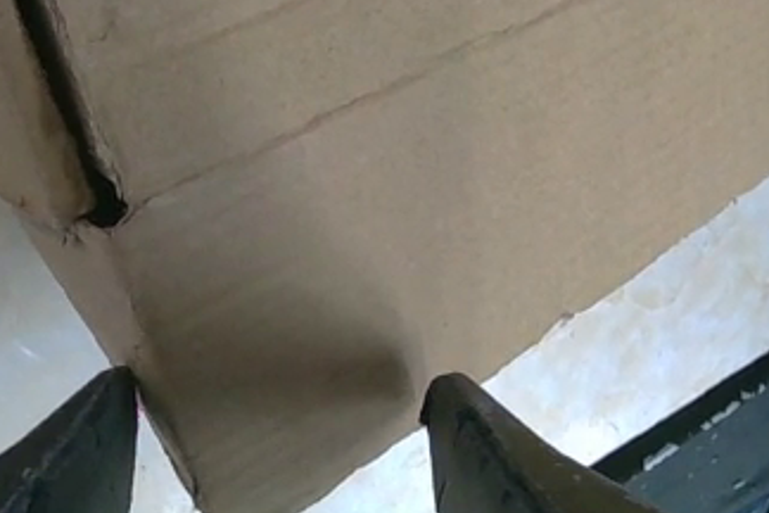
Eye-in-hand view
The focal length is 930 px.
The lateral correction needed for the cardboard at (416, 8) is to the right.
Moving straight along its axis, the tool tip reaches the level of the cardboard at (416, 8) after 0.033 m.
